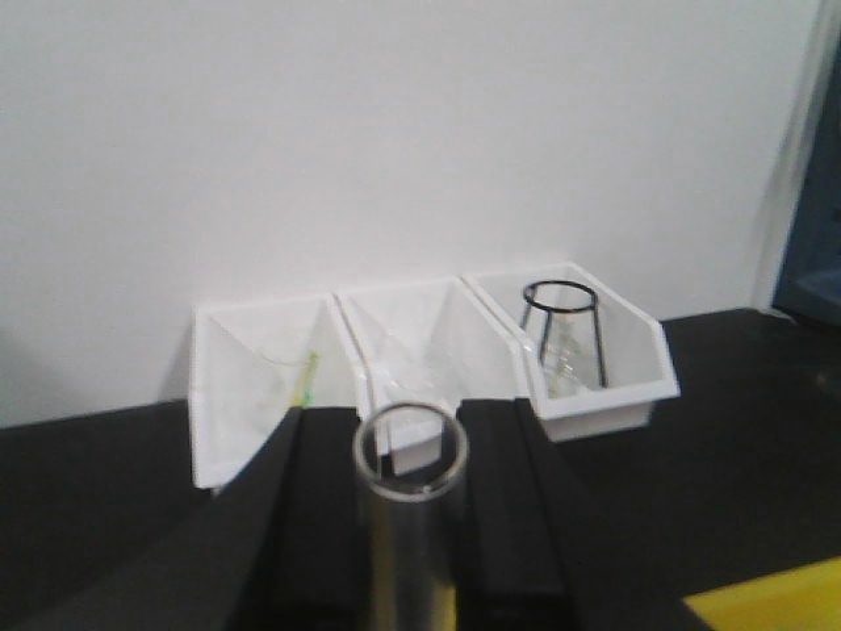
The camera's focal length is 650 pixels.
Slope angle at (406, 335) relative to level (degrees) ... 85
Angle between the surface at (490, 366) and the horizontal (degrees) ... 80
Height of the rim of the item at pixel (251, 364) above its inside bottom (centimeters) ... 9.8
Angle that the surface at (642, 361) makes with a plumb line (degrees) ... 7
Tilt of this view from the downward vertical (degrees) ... 63
